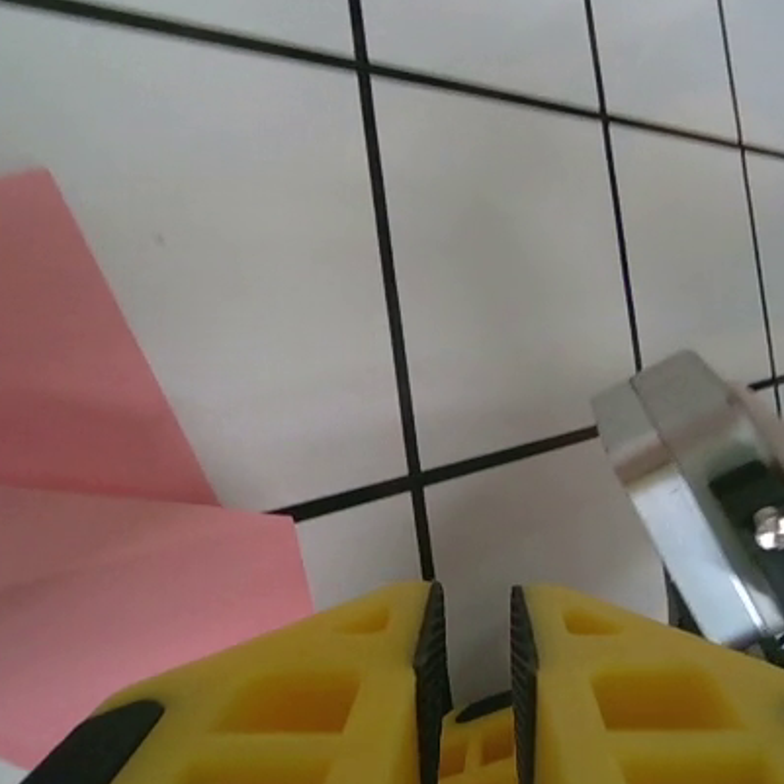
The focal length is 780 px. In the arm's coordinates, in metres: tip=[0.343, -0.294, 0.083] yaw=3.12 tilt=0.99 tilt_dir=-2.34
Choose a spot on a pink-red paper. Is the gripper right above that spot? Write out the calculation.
Pink-red paper: at (43, 548)
Where the gripper would land: (197, 573)
Offset right in the image ~ -0.027 m
Offset up in the image ~ 0.006 m
Image right, in the arm's axes = (cos(yaw), sin(yaw)) = (cos(3.12), sin(3.12)) = (-1.000, 0.022)
Image up, in the arm's axes = (-sin(yaw), cos(yaw)) = (-0.022, -1.000)
Move = offset right * image right + offset up * image up = -0.027 * (-1.000, 0.022) + 0.006 * (-0.022, -1.000) = (0.027, -0.007) m
Target = tip + move = (0.343, -0.294) + (0.027, -0.007) = (0.370, -0.301) m
Length of the move = sqrt(0.027**2 + (-0.007)**2) = 0.028 m
Lined up (within 0.02 m)? 0.028 >= 0.02, so no
